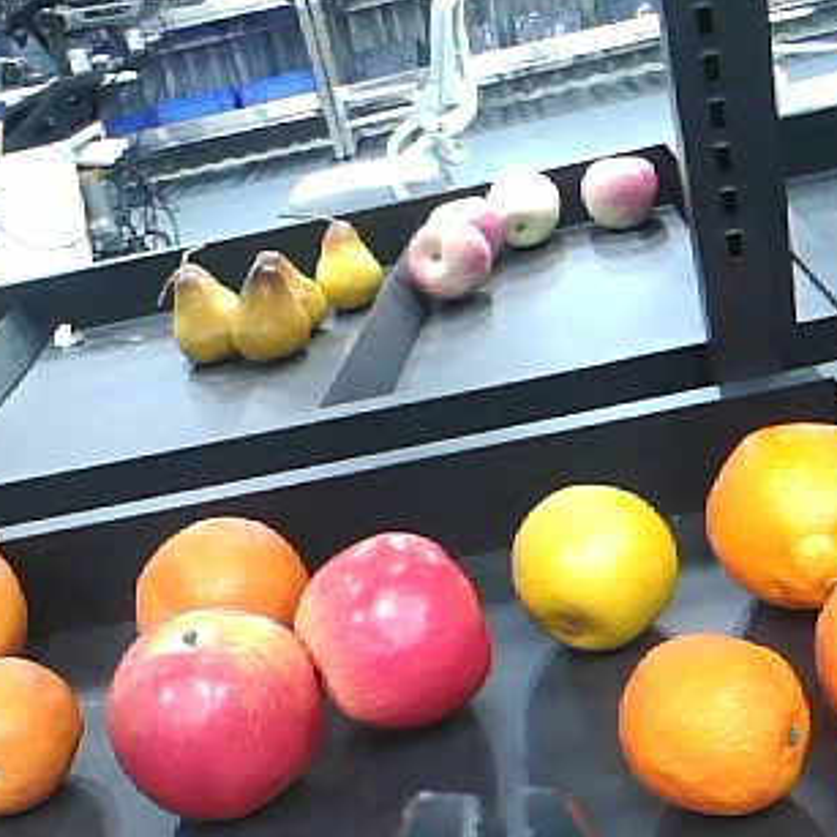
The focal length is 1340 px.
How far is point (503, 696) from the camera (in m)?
0.676
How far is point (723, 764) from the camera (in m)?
0.515
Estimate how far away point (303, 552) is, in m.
0.831
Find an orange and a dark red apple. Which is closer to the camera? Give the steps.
Orange: pixel (712, 707), depth ≈ 51.7 cm
Dark red apple: pixel (216, 693), depth ≈ 58.4 cm
Compare the depths: 51.7 < 58.4
Closer: orange
